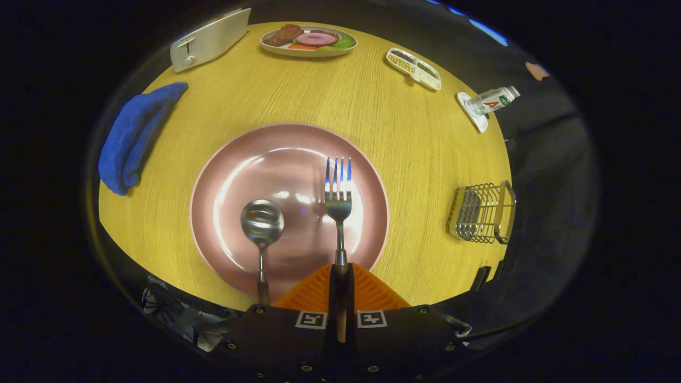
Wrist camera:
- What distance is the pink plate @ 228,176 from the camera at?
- approx. 15.0 centimetres
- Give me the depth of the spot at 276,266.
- approx. 16.3 centimetres
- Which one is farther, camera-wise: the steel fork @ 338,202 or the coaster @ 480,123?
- the coaster
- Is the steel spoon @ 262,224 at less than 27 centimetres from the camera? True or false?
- true
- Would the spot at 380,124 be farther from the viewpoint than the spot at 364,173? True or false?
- true
